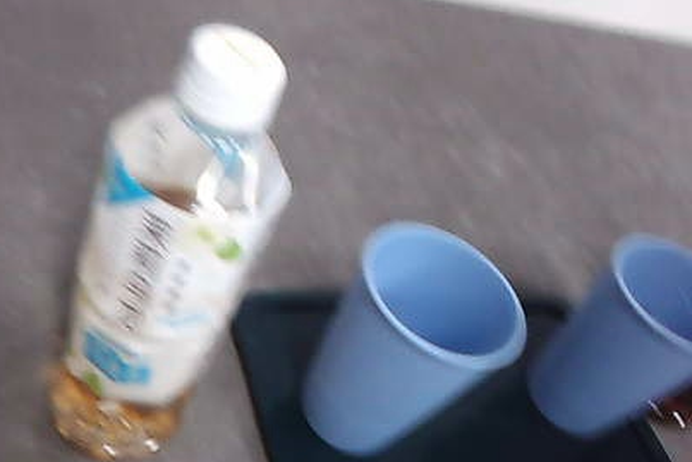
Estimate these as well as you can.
**I need the width of the bottle at column 193, row 193. Give it in mm. Write numbers in words.**
Sixty millimetres

**What is the distance between the camera and the blue cup at column 430, row 318? Give it in mm. Write numbers in words.**
Four hundred eight millimetres

**What's the grasp width for the blue cup at column 430, row 318? Give it in mm. Write numbers in words.**
Seventy-three millimetres

**Camera distance of the bottle at column 193, row 193? Give it in mm. Write numbers in words.**
Two hundred fifty-two millimetres

